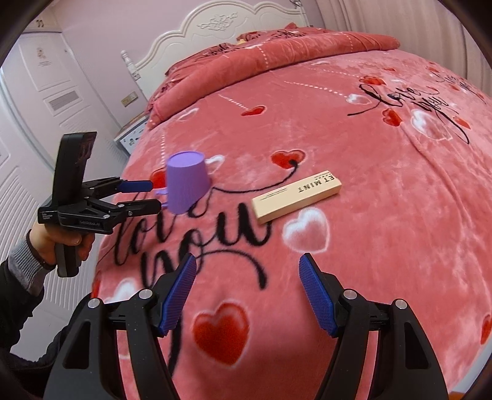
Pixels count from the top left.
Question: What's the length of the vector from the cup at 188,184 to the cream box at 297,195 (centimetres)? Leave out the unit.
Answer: 13.5

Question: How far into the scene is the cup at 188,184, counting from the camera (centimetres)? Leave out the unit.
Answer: 23.4

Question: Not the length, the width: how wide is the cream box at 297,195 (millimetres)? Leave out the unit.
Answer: 28

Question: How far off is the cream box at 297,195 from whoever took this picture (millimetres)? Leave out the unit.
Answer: 181

